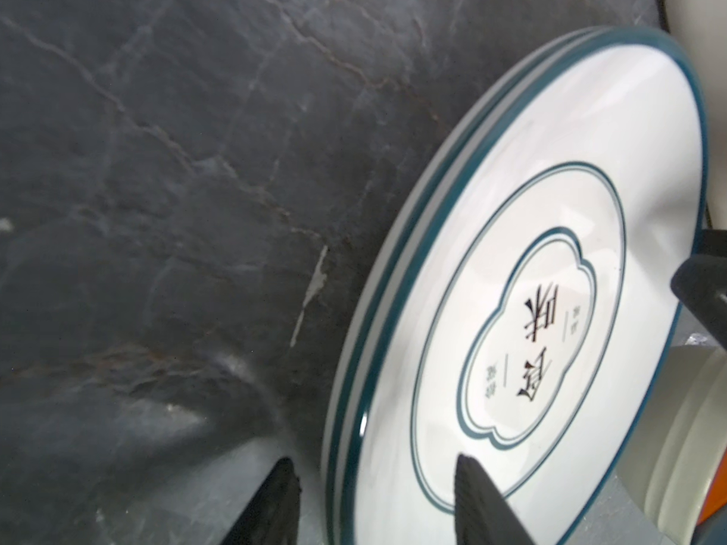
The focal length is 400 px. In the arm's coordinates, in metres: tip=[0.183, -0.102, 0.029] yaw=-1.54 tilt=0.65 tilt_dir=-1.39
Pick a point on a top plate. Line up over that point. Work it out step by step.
Top plate: pixel (511, 328)
Spot straight below the gripper: (367, 468)
Gap right in the picture ≈ 0.069 m
Gap up in the picture ≈ 0.006 m
Picture right, in the arm's axes = (cos(yaw), sin(yaw)) = (cos(-1.54), sin(-1.54)) = (0.031, -1.000)
Picture up, in the arm's axes = (-sin(yaw), cos(yaw)) = (1.000, 0.031)
Move = gap right × picture right + gap up × picture up = 0.069 × (0.031, -1.000) + 0.006 × (1.000, 0.031) = (0.008, -0.069) m
New position = tip + move = (0.183, -0.102) + (0.008, -0.069) = (0.191, -0.171) m
Length of the move = √(0.008² + (-0.069)²) = 0.069 m
Lined up before moving (within 0.02 m)? 0.069 ≥ 0.02, so no
